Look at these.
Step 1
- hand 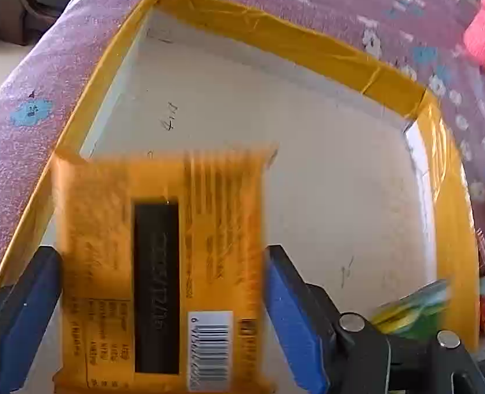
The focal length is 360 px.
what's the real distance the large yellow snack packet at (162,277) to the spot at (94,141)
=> 89 millimeters
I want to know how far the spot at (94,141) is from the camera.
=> 164 millimeters
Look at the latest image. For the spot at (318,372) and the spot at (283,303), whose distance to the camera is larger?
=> the spot at (283,303)
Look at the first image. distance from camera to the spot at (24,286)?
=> 82 millimeters
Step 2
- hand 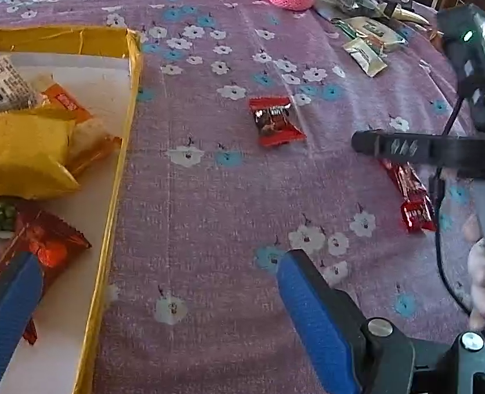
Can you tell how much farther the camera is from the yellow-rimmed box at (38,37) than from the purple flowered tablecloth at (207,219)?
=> 46 millimeters
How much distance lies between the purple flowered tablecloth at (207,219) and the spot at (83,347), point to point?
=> 123 millimeters
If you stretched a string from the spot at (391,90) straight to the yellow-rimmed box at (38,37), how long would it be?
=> 392 millimeters
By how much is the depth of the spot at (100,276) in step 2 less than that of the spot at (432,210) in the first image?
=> 79 millimeters
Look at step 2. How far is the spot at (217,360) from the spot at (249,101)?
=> 223 millimeters
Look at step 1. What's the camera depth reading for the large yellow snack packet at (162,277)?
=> 111 millimeters
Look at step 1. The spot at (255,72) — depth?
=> 229 millimeters
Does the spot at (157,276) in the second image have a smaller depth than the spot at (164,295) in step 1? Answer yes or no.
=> no
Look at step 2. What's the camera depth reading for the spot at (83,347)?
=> 127 millimeters
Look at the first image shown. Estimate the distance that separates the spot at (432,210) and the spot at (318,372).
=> 194 millimeters
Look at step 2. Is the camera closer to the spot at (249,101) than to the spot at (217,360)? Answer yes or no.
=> no
